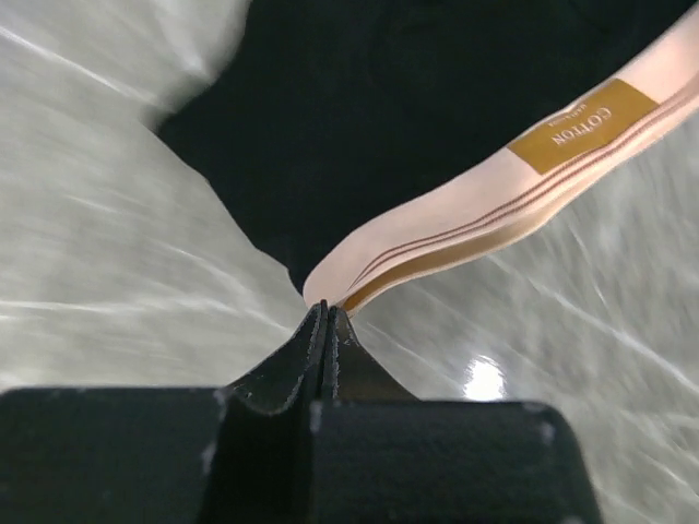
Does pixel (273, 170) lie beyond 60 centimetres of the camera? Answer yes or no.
no
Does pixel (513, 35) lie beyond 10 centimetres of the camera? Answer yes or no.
yes
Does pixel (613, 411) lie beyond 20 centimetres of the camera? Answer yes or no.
yes
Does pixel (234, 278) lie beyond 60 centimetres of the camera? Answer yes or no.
no
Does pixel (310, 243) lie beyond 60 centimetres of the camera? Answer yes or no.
no
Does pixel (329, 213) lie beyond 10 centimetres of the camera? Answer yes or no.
yes
